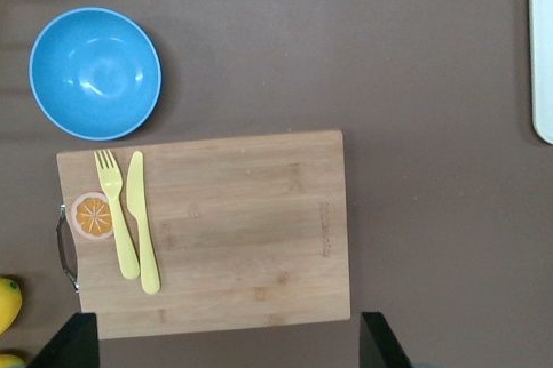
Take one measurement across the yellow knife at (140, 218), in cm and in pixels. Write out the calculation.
True size ~ 16.9 cm
Edges: (132, 156), (150, 294)
Size in pixels = sqrt((150 - 132)**2 + (294 - 156)**2) = 139 px
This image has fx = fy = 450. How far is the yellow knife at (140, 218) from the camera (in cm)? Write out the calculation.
Depth = focal length * true size / size in pixels = 450 * 16.9 / 139 = 54.7 cm
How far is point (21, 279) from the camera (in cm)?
54.5
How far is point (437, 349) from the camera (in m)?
0.57
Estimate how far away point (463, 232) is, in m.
0.55
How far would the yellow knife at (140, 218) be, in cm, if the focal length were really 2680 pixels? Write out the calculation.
Depth = focal length * true size / size in pixels = 2680 * 16.9 / 139 = 325.8 cm
